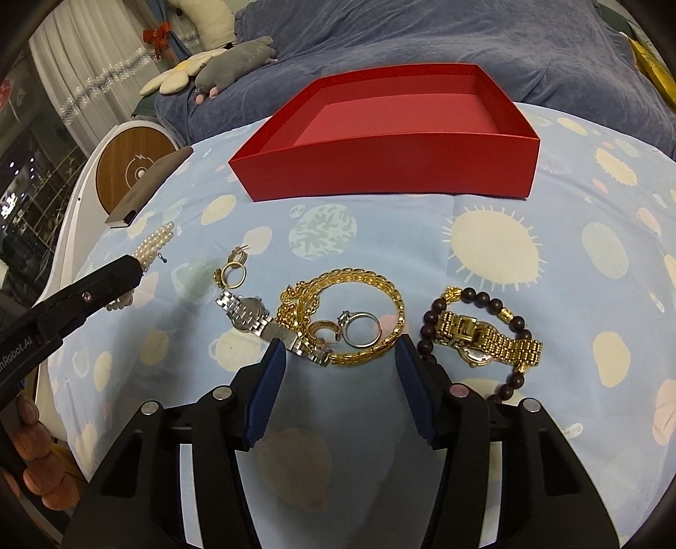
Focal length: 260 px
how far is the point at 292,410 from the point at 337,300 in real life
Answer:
Straight line: 6.6 cm.
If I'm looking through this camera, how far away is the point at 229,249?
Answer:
Roughly 20.3 cm.
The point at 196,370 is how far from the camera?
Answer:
14.5 cm from the camera.
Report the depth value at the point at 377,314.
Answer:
The camera is 13.6 cm from the point at 377,314.
